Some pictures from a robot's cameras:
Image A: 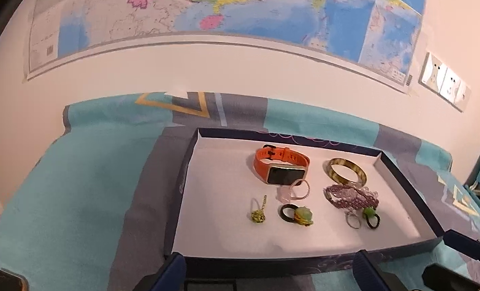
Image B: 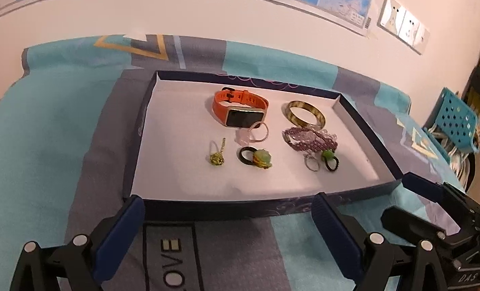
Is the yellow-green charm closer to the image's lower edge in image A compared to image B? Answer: Yes
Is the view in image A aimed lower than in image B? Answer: No
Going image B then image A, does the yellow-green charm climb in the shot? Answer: No
